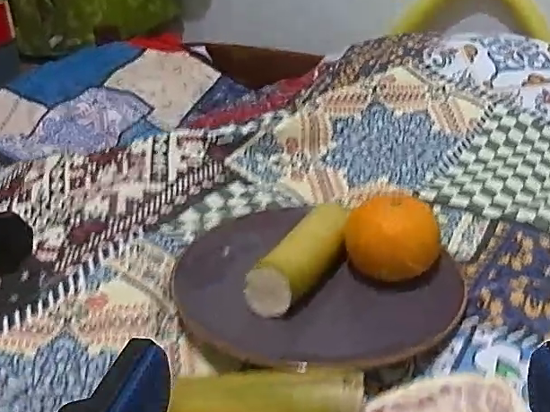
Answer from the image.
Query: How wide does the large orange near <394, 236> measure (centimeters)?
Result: Approximately 6 centimeters
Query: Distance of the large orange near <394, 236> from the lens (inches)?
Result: Approximately 14 inches
